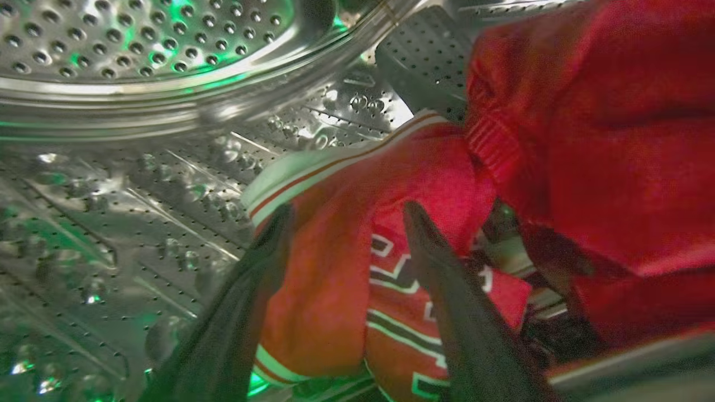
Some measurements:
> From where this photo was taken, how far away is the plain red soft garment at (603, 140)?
It's 9 centimetres away.
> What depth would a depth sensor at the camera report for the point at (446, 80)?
24 centimetres from the camera.
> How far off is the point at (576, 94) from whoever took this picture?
I'd say 10 centimetres.
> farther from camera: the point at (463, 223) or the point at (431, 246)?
The point at (463, 223) lies farther out.
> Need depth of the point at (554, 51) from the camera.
Somewhere near 11 centimetres.
